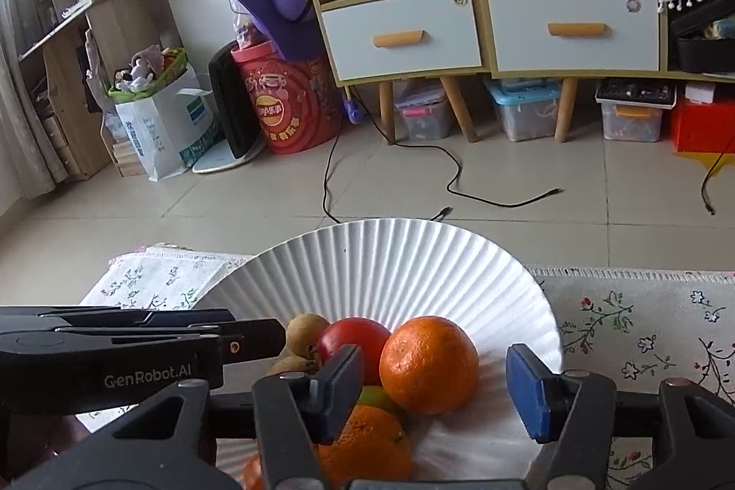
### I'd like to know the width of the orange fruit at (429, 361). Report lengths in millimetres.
40mm.

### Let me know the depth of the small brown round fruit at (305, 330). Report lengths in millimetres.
223mm.

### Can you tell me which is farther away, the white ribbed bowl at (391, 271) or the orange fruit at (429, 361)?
The white ribbed bowl.

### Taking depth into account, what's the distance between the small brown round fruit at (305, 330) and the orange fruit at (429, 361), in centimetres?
8.1cm.

